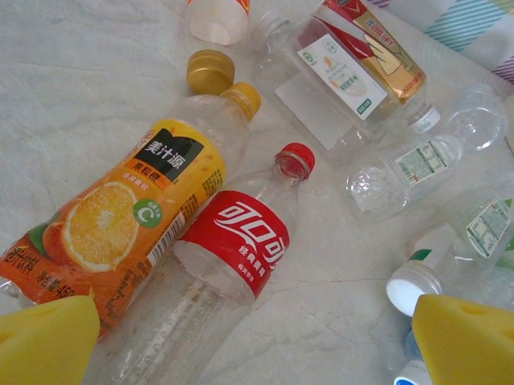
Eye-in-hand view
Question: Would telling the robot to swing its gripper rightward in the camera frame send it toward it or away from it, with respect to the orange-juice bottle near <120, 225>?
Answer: away from it

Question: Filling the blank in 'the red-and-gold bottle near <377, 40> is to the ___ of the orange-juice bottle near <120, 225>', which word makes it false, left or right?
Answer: left

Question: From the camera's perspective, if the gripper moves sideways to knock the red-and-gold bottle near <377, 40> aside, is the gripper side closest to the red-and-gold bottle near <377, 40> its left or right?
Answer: right

